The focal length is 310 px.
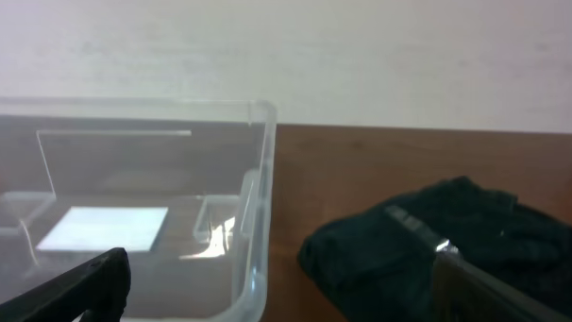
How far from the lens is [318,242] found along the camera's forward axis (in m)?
0.269

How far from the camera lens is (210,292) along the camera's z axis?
277 millimetres

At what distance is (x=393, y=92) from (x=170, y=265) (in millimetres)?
471

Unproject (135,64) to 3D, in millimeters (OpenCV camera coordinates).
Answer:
(-280, -179, 562)

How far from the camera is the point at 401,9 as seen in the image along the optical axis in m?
0.499

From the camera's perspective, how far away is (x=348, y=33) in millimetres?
519

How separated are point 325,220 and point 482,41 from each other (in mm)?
418

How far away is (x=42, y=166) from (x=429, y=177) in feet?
1.731

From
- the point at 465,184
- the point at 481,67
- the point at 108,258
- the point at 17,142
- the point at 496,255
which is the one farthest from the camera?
the point at 481,67

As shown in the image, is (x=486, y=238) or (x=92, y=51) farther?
(x=92, y=51)

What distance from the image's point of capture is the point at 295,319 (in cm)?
26.3

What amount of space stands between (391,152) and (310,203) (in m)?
0.203

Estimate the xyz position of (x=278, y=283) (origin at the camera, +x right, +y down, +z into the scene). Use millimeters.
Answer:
(-7, 119, 294)

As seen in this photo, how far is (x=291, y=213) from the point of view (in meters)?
0.384

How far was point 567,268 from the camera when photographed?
0.222 metres

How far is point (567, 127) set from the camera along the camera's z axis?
585 millimetres

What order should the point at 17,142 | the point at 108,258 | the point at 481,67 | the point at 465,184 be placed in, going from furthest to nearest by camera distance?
the point at 481,67, the point at 17,142, the point at 465,184, the point at 108,258

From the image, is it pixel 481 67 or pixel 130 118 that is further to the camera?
pixel 481 67

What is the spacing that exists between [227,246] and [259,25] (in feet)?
1.229

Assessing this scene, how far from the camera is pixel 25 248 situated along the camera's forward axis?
31.2cm

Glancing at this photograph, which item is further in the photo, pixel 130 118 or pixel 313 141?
pixel 313 141

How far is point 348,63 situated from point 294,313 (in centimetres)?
42.5

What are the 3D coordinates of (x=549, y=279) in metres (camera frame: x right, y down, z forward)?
(0.188, 0.084, 0.220)
